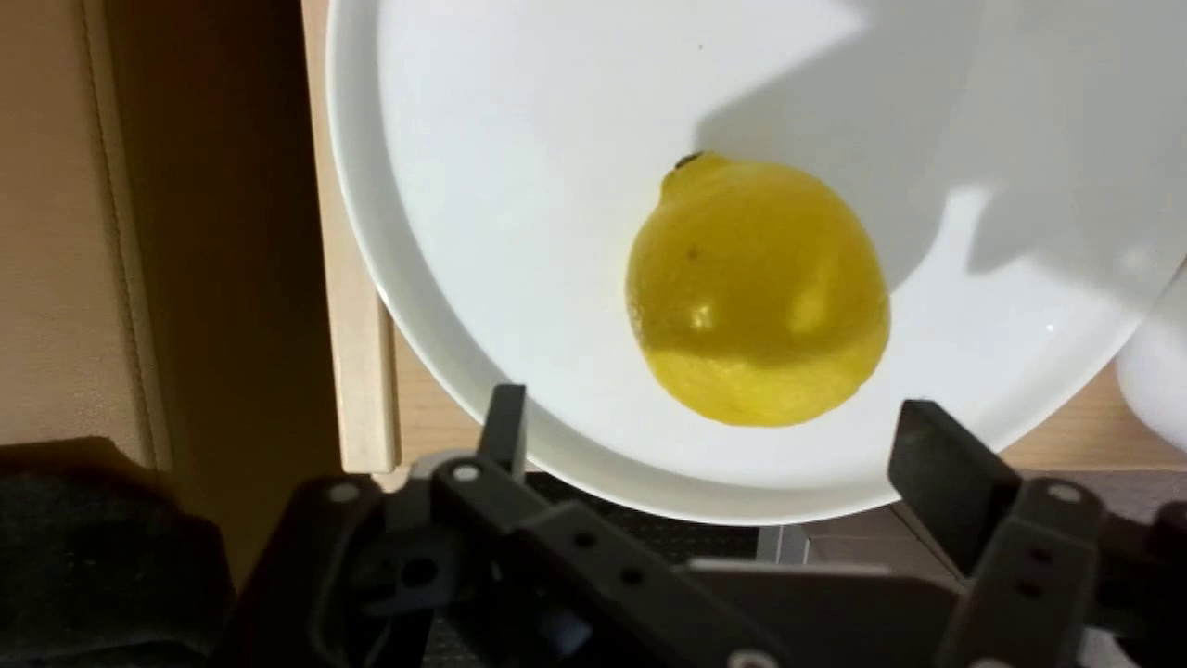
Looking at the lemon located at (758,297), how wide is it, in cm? Somewhere near 6.5 cm.
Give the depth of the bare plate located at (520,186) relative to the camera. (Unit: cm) I'd estimate 20.0 cm.
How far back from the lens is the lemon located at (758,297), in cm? Looks like 15.4 cm.
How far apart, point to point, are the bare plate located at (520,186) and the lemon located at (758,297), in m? Close to 0.083 m.
